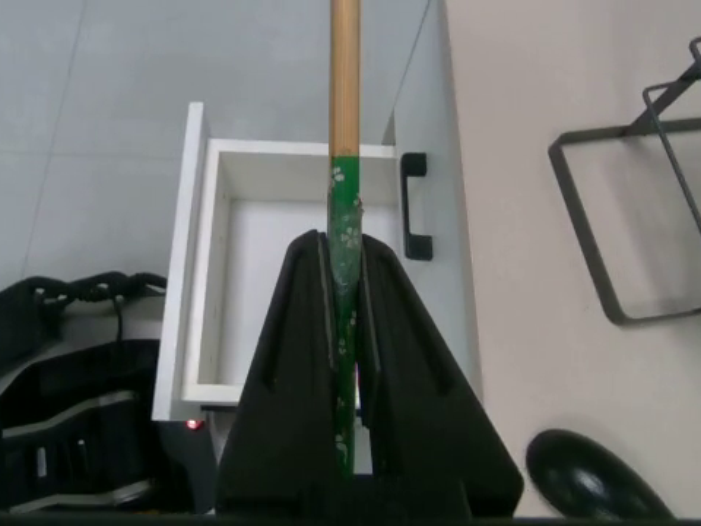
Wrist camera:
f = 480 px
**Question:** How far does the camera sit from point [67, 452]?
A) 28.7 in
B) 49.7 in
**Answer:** A

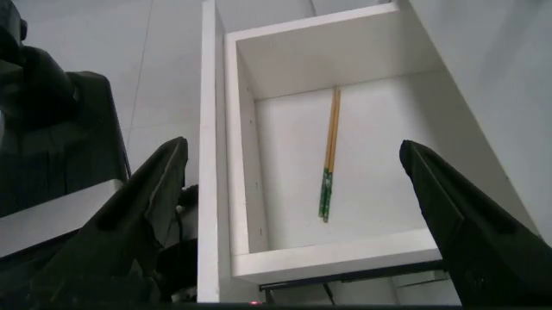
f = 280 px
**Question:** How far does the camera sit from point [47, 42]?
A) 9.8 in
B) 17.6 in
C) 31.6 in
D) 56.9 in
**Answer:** D

